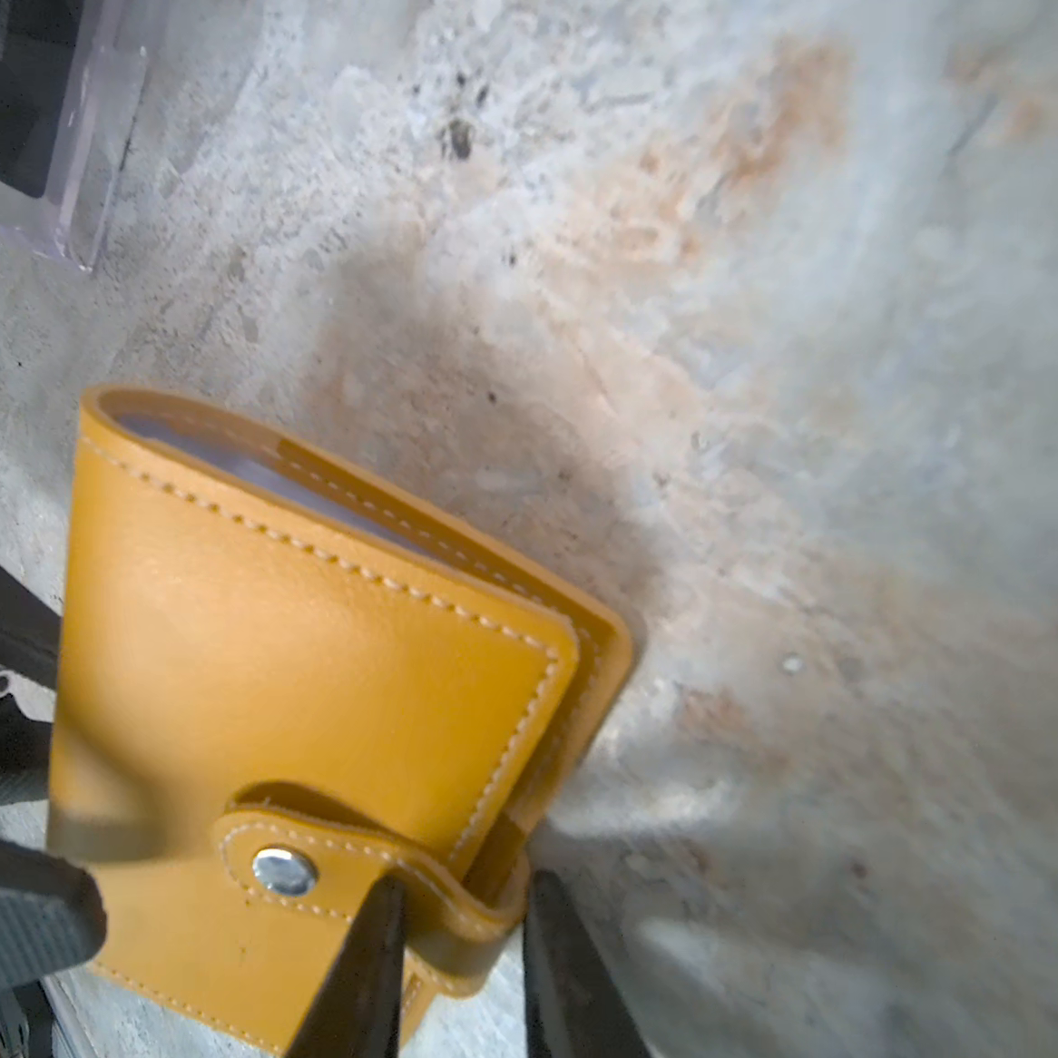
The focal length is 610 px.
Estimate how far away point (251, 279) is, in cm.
12.8
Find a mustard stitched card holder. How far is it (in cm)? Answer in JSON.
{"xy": [337, 683], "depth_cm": 8.0}
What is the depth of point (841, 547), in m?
0.065
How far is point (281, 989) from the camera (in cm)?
10.6
